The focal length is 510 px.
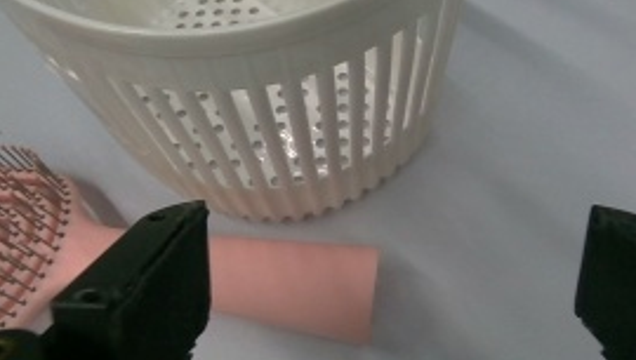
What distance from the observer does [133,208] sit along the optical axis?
0.20m

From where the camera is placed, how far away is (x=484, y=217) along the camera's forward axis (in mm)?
185

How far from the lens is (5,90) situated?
238 mm

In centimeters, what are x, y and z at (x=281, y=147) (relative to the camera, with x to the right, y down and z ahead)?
(-1.0, -0.9, 14.1)

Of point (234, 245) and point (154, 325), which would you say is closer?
point (154, 325)

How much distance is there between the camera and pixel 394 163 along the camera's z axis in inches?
7.15

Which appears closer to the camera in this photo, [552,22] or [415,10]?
[415,10]

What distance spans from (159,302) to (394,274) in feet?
0.38

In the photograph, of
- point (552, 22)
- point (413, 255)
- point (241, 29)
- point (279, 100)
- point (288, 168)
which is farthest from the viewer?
point (552, 22)

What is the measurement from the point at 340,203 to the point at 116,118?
0.08 metres

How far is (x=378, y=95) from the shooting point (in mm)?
138

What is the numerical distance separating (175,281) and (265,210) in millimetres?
97

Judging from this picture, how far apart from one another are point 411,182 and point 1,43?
207 mm

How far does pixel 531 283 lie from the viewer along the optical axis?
0.562ft

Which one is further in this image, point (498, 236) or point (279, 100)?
point (498, 236)

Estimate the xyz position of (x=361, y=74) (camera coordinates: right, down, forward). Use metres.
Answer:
(0.011, -0.026, 0.125)

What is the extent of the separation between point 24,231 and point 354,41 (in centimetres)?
14.0

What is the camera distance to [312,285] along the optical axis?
154 mm

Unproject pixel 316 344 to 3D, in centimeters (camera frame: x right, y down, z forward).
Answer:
(0.0, 5.5, 16.9)

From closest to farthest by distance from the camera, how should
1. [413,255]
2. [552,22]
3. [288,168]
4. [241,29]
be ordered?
[241,29], [288,168], [413,255], [552,22]

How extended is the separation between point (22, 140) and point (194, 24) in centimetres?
8.9

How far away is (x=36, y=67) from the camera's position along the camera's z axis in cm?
24.3

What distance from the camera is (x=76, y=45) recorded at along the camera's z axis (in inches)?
4.43
